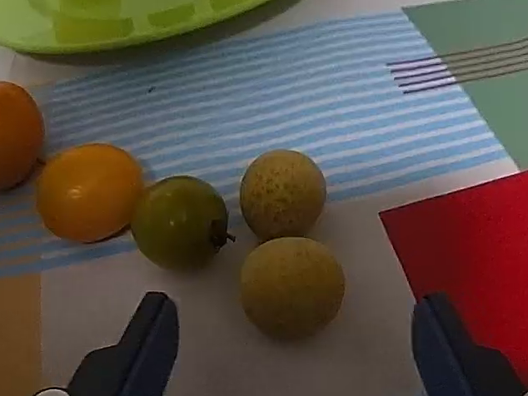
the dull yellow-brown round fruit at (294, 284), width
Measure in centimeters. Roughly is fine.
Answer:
3 centimeters.
